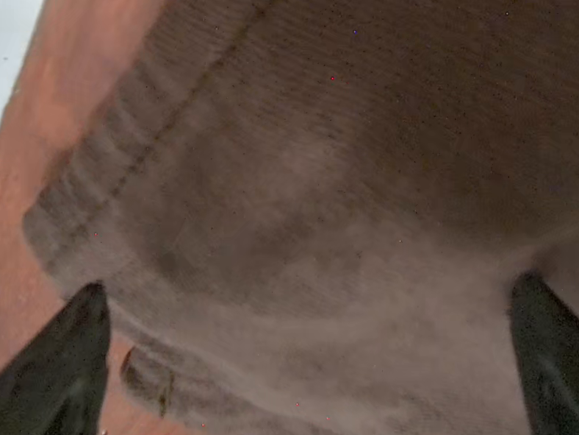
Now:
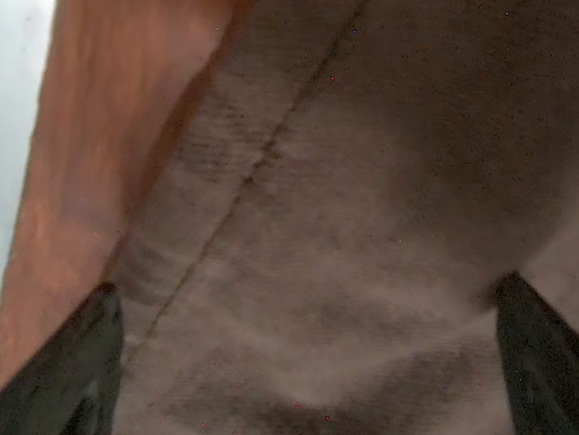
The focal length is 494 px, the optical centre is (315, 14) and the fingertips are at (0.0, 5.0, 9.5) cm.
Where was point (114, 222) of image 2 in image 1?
[119, 69]
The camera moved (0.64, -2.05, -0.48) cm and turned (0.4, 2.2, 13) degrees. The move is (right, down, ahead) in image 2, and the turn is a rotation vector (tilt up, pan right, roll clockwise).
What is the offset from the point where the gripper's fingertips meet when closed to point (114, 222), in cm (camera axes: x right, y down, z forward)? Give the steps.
In image 1: (119, 69)
Lens distortion: small, but non-square pixels can throw off triangulation
Depth by eye: about 9.6 cm
Right of the camera: about -3.9 cm
Down from the camera: about 3.8 cm
Offset = (right, down, depth) - fingertips = (-3.9, 3.8, 9.6) - (0.0, 5.0, 9.5) = (-3.9, -1.2, 0.1) cm
Between the fingers? maybe
